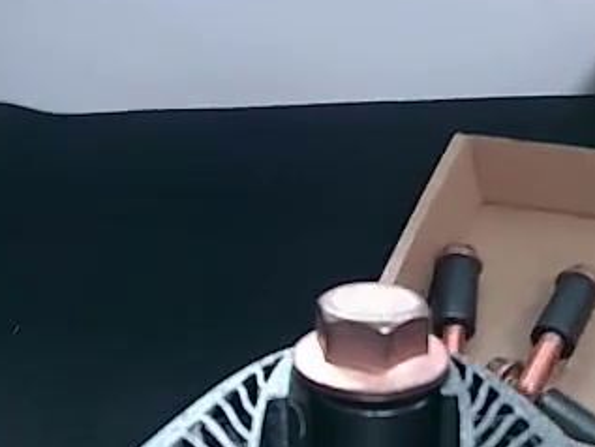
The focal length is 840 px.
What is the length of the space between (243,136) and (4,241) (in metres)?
0.139

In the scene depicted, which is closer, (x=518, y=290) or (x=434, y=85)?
(x=518, y=290)

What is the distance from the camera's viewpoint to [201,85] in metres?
0.528

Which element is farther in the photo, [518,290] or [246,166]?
[246,166]

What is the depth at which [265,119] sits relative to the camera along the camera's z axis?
1.688 feet

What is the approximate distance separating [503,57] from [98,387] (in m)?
0.275

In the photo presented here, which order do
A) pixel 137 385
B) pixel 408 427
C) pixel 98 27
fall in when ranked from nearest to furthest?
pixel 408 427 → pixel 137 385 → pixel 98 27

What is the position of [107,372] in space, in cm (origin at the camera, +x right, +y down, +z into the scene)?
(-8.1, 6.5, 38.1)

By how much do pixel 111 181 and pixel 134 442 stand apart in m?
0.186

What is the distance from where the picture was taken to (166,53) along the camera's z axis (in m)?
0.518

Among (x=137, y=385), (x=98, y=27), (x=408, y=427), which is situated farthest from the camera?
(x=98, y=27)

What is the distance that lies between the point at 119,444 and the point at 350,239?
14.2 cm

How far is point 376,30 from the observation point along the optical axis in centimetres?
47.7

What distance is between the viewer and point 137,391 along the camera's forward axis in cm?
36.9

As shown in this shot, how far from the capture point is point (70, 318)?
41.2 cm

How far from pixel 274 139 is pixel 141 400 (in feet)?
0.613

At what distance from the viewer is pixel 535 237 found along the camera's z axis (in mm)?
385

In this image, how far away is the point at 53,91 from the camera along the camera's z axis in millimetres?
555

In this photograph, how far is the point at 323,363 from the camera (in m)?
0.124

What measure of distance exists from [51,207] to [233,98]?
123mm

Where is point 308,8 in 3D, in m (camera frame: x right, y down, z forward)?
(0.007, -0.119, 0.478)

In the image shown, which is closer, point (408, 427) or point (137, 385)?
point (408, 427)

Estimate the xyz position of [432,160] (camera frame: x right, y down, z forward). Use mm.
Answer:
(73, -34, 452)
